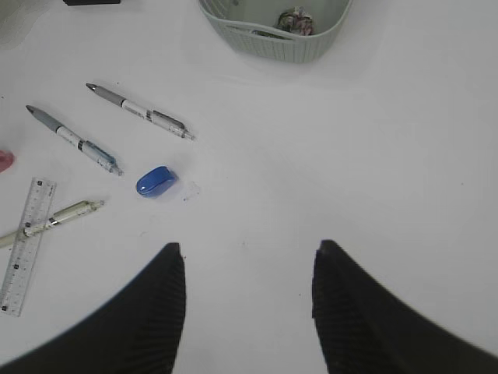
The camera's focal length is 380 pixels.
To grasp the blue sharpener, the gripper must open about 4.3 cm.
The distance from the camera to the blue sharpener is 41.1 cm.
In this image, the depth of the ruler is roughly 44.8 cm.
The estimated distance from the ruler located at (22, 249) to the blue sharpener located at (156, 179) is 18.8 cm.
